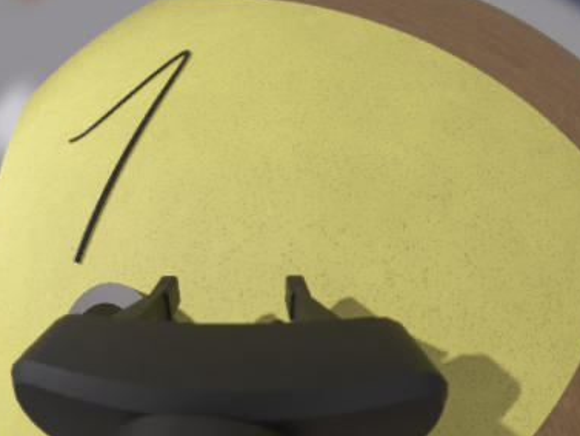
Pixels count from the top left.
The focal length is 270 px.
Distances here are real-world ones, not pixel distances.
Please estimate how far the spot at pixel (365, 201) lies from the spot at pixel (177, 90). Round it. Spell it out.
Ten inches
What is the Euclidean distance between the spot at pixel (305, 34) and the spot at pixel (437, 36)? Round it. Spell it out.
Ninety-one inches
How far from the camera would you say the spot at pixel (334, 60) is? Round it. Spell it out.
Ten inches
For this image, determine the depth of the spot at pixel (177, 90). Round it. Spell it out.
Eleven inches
What's the z-distance of the spot at pixel (437, 36) from the camera? Round it. Spell it out.
Sixty-seven inches
Where along the depth axis is the spot at pixel (365, 201), counting from the camera? Round it. Spell it out.
Seven inches
Measure the spot at pixel (360, 253) to the spot at pixel (334, 60), straight line. Round it. Spell it out.
Eight inches
